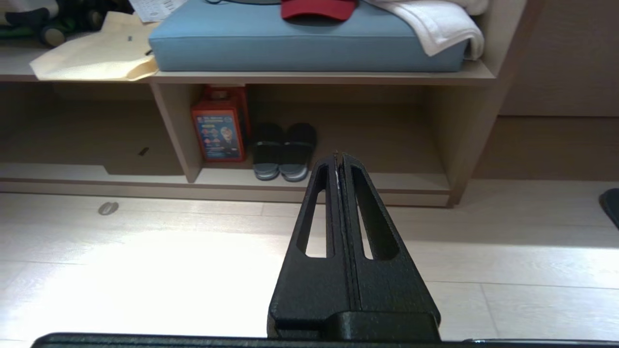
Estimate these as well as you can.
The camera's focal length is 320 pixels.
- Give me the depth of point 497,268.
- About 32.4 in
- Estimate the distance from the camera to point 26,275.
- About 32.4 in
- Determine the distance from point 446,284 to point 103,21.
- About 49.9 in
- From the camera, how far is point 589,210?
- About 37.3 in
- Does point 23,148 fall at a range of less than 100 in from the camera?
- Yep
- Quick check: how far is point 589,210 from point 26,275?
- About 63.6 in
- What distance separates point 258,150 from the camera?
- About 40.3 in
